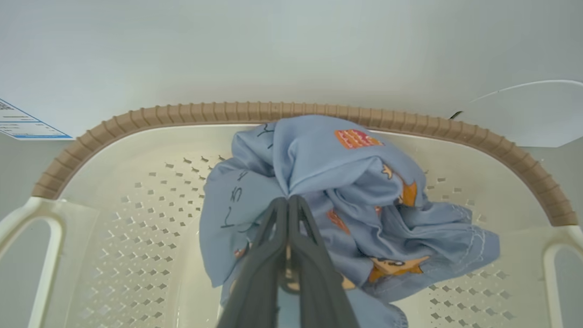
camera-to-spot at [480, 144] distance: 13.4 cm
nearest to cam (the spot at [78, 52]|the spot at [90, 308]): the spot at [78, 52]
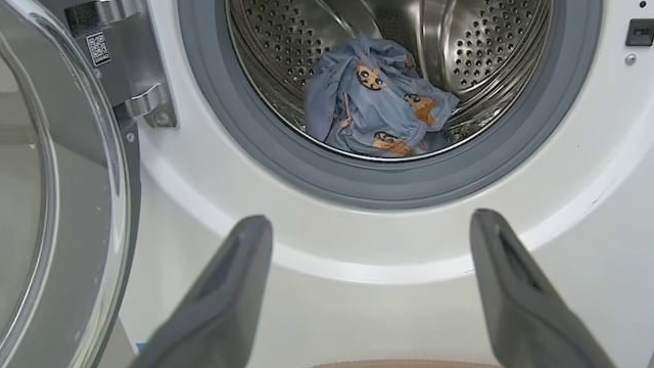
camera-to-bright metal hinge near [131, 39] distance: 36.0 cm
nearest to cam (the spot at [423, 142]|the spot at [370, 23]): the spot at [423, 142]
